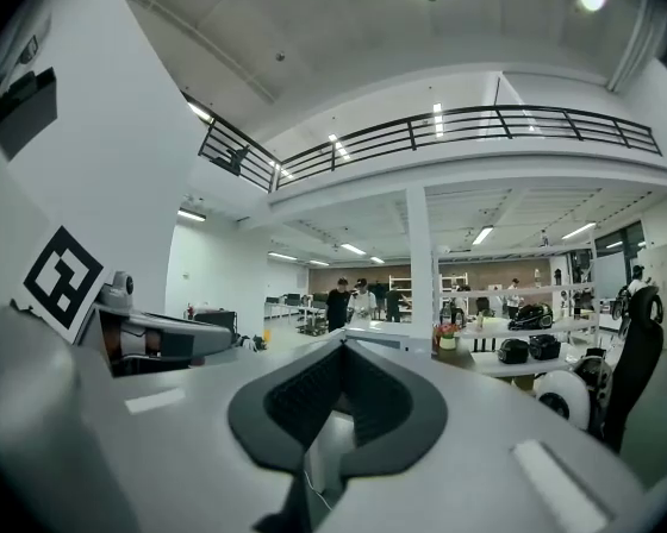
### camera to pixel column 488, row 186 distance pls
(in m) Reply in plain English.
The estimated depth of pixel column 488, row 186 from the camera is 1.471 m.

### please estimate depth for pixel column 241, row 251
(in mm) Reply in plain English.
The depth of pixel column 241, row 251 is 3808 mm.

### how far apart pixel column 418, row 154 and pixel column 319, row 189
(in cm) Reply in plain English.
Between pixel column 418, row 154 and pixel column 319, row 189, the distance is 138.6 cm.

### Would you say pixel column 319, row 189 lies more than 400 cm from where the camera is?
no

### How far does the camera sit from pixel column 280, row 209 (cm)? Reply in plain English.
The range from the camera to pixel column 280, row 209 is 281.4 cm.

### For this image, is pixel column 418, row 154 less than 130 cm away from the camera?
no

